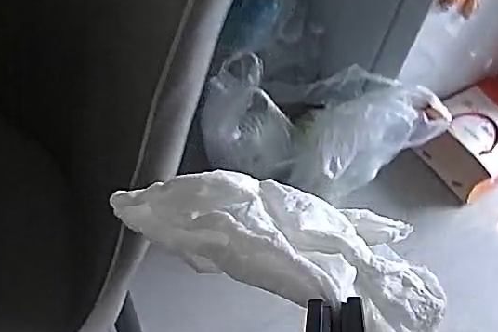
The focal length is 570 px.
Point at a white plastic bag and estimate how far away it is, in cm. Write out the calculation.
Position in the image: (259, 232)
Opposite edges: (156, 183), (444, 310)
Size in pixels = sqrt((444 - 156)^2 + (310 - 183)^2) = 315 px
True size: about 7.4 cm
Depth = focal length * true size / size in pixels = 570 * 7.4 / 315 = 13.4 cm
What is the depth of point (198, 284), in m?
0.911
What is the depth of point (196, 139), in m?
1.072
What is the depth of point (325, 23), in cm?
108.2
